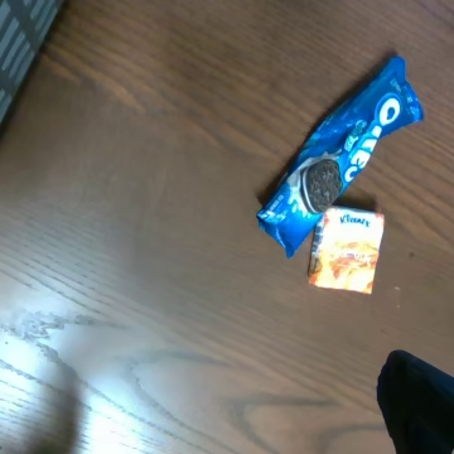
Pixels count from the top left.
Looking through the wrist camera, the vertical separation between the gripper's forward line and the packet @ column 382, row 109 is 0.012 m up.
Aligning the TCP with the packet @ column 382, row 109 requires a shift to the right.
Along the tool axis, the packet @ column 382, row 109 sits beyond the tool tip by 0.276 m.
